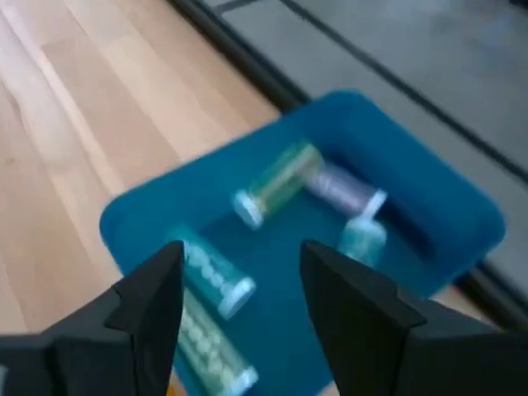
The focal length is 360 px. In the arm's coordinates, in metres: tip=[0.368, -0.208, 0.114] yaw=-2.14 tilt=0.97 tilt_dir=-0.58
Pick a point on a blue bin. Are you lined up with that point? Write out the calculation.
Blue bin: at (416, 209)
Going straight down, the gripper lands at: (231, 339)
Offset right in the picture ≈ 0.122 m
Offset up in the picture ≈ 0.079 m
Picture right, in the arm's axes = (cos(yaw), sin(yaw)) = (cos(-2.14), sin(-2.14)) = (-0.539, -0.842)
Picture up, in the arm's axes = (-sin(yaw), cos(yaw)) = (0.842, -0.539)
Move = offset right · picture right + offset up · picture up = 0.122 · (-0.539, -0.842) + 0.079 · (0.842, -0.539) = (0.001, -0.145) m
Goal = tip + move = (0.368, -0.208) + (0.001, -0.145) = (0.369, -0.353) m
Distance to move = √(0.001² + (-0.145)²) = 0.145 m
Lined up (within 0.02 m)? 0.145 ≥ 0.02, so no
